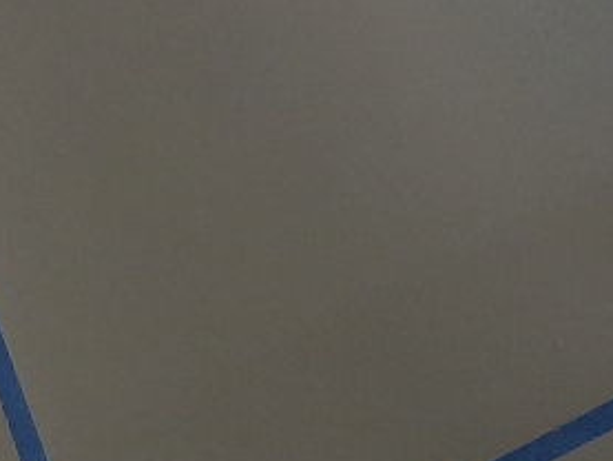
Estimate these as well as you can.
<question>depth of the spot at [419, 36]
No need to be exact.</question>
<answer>46 cm</answer>
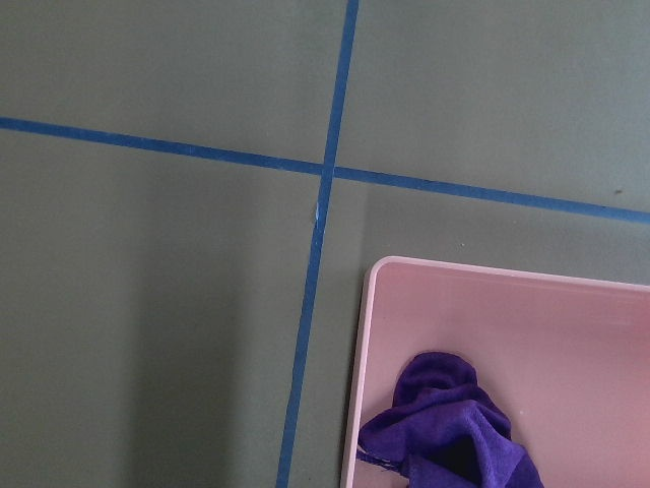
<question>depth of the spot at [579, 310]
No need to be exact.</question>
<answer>41 cm</answer>
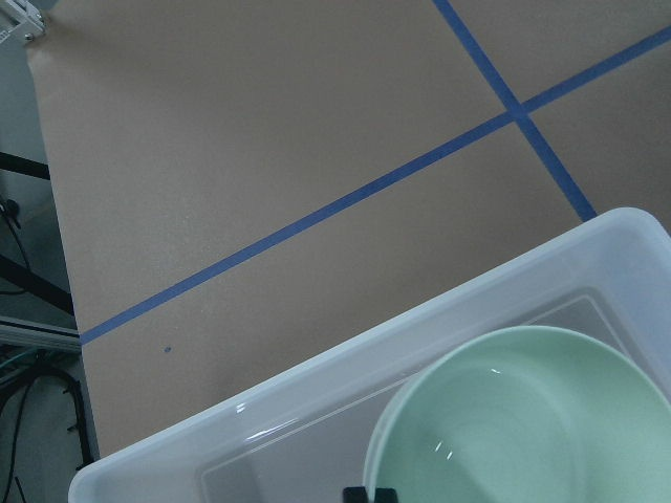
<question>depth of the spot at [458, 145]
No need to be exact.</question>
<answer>36 cm</answer>
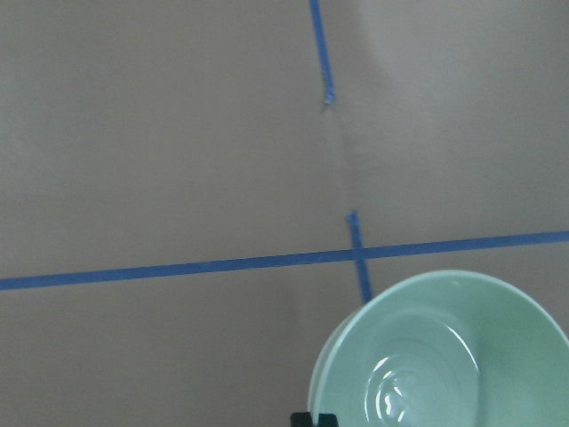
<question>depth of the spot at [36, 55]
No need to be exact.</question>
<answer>43 cm</answer>
